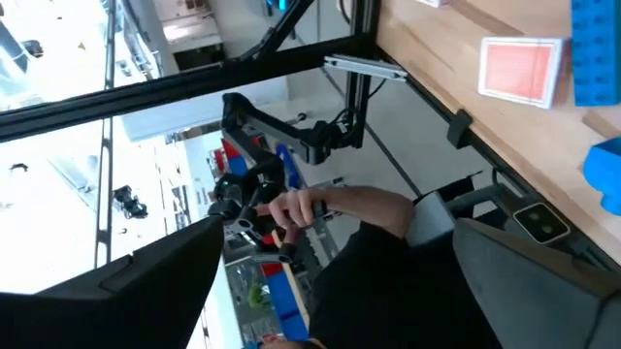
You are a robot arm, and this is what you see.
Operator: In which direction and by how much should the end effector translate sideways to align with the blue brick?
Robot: 22.9 centimeters to the right.
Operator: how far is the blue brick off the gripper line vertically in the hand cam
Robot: 8.3 centimeters up.
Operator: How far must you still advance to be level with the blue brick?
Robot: About 19.7 centimeters.
